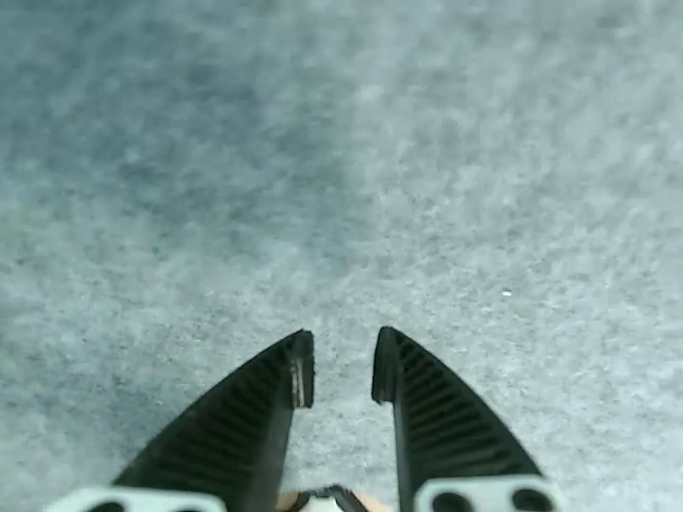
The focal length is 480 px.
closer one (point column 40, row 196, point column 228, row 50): point column 228, row 50
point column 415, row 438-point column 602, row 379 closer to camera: point column 415, row 438
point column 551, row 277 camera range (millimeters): 140
